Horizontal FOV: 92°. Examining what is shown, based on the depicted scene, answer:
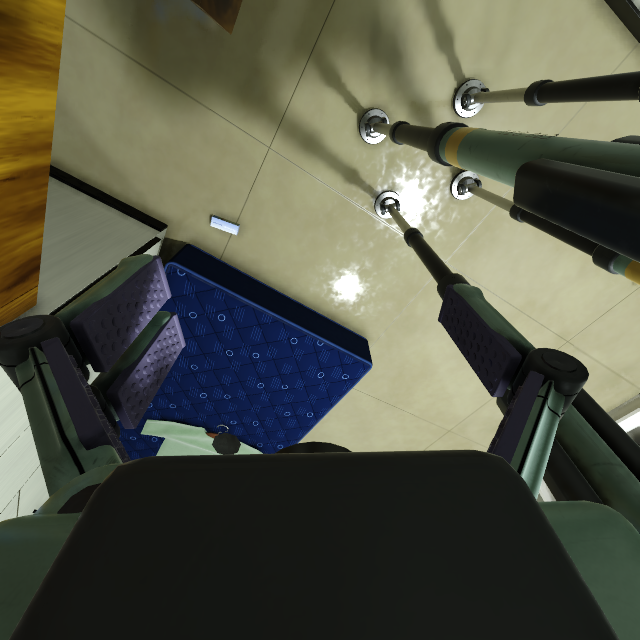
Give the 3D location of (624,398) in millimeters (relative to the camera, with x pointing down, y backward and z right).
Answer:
(438, -1704, 1697)

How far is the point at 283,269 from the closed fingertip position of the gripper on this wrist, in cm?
116.9

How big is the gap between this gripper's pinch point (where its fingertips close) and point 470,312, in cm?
6.3

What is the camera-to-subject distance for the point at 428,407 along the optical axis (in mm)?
1746

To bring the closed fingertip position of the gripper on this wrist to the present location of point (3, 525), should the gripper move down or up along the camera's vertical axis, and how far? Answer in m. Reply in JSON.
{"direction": "down", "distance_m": 0.032}

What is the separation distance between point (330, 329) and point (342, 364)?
0.523 ft

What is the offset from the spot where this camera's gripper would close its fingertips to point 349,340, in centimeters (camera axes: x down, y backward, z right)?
(9.8, -122.5, 13.5)

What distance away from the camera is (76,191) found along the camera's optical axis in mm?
1042

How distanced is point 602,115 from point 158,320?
1.45m

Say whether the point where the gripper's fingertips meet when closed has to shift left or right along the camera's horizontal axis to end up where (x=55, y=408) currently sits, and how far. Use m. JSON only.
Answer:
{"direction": "left", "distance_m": 0.045}

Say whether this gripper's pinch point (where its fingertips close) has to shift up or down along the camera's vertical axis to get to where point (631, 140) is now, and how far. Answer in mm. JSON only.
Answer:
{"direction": "up", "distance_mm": 112}

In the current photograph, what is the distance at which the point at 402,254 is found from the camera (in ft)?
4.06

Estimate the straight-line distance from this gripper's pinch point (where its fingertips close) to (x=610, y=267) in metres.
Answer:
0.63

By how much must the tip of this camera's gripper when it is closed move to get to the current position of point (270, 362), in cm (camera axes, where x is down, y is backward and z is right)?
(18.7, -116.6, -20.6)

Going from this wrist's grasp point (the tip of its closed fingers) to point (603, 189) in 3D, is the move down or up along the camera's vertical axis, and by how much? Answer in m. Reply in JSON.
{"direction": "up", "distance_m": 0.061}

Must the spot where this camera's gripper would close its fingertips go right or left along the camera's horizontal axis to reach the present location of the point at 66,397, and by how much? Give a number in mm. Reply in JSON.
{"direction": "left", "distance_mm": 45}

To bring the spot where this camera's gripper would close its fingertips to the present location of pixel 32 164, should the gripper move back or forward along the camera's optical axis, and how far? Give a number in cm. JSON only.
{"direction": "forward", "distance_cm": 34.5}

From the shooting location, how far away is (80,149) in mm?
1032

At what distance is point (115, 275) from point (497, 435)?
0.12 m

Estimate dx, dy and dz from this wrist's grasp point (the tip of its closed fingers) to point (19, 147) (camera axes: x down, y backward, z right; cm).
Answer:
(-24.3, -30.9, -43.0)
